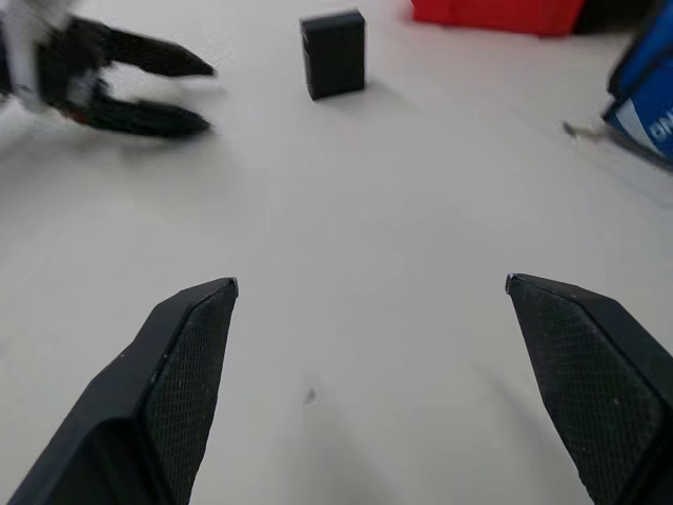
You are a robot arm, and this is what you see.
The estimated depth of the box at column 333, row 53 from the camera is 11.3 inches.
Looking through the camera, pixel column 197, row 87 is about 13.4 inches away.
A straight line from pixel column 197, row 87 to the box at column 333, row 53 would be 4.9 inches long.
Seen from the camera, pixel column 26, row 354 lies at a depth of 7.6 inches.
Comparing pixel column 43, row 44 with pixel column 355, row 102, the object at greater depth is pixel column 355, row 102.
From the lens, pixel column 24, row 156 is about 11.8 inches away.
